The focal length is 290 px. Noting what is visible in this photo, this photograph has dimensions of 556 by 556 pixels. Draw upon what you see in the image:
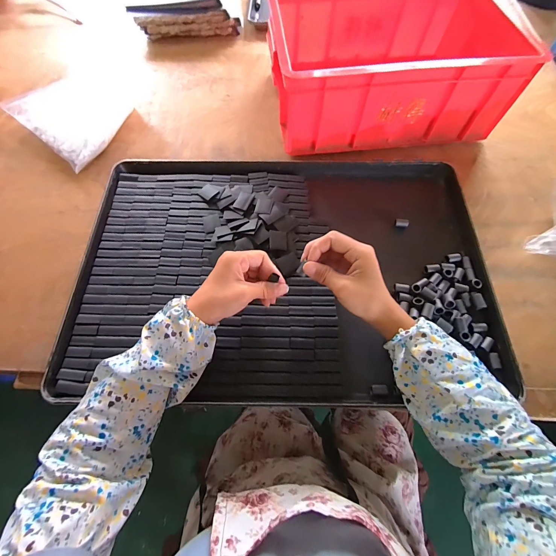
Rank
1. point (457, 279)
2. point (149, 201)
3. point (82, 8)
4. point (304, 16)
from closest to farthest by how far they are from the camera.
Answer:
point (457, 279) → point (149, 201) → point (304, 16) → point (82, 8)

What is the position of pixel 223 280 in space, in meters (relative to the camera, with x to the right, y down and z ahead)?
(-0.062, 0.003, 0.333)

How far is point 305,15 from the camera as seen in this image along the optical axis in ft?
1.89

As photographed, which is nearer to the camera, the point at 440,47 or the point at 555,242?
the point at 555,242

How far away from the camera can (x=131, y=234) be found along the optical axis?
46.1 centimetres

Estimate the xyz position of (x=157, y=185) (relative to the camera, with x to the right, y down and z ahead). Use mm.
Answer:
(-209, -161, 506)

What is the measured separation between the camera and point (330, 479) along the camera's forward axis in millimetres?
438

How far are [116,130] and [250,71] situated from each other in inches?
12.84

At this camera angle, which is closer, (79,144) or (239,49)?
(79,144)

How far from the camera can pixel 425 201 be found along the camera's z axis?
1.607ft

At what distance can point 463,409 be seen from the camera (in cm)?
30.2

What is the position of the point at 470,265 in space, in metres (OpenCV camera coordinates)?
(0.288, -0.019, 0.436)

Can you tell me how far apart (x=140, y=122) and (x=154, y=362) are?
20.14 inches

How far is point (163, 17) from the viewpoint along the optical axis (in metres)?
0.67

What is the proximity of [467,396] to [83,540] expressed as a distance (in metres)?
0.37

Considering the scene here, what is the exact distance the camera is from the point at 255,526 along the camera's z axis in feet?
0.91

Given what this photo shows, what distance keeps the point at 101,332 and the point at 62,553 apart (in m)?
0.23

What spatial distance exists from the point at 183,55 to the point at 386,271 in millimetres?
693

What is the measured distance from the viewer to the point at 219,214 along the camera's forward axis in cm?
47.2

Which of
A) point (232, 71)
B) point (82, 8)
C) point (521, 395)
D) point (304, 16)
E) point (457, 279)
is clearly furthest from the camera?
point (82, 8)

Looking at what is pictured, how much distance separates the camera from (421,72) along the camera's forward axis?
43.2 cm

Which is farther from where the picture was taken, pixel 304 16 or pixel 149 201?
pixel 304 16

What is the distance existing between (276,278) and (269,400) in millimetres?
150
